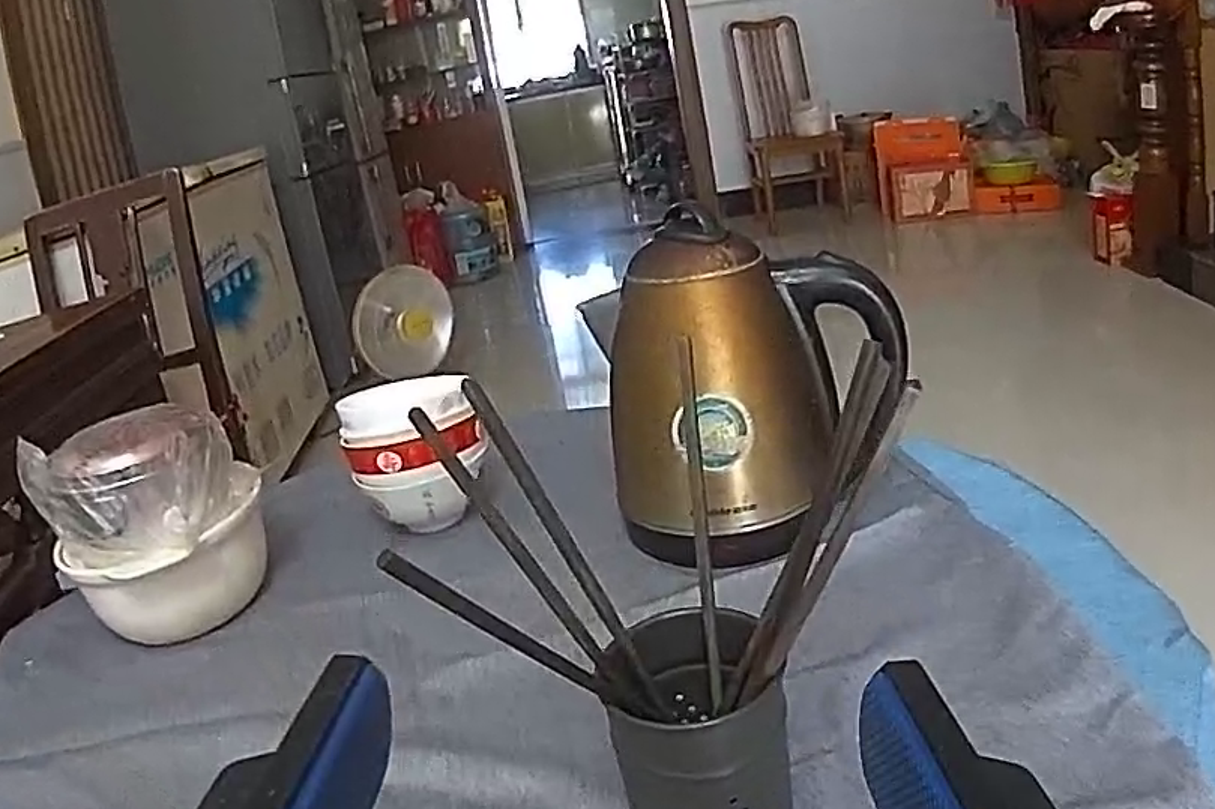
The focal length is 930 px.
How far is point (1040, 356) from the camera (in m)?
2.415
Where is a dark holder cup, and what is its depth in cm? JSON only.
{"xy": [705, 785], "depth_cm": 36.2}
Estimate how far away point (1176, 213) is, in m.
2.783
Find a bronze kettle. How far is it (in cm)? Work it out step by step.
Pixel: (763, 378)
Opposite edges: (683, 565), (787, 259)
Apparent size = √((787 - 683)² + (565 - 259)²) = 323 px
Real size ≈ 22.0 cm
Distance = focal length · real size / apparent size = 930 · 22.0 / 323 = 63.3 cm
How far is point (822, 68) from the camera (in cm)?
449.5
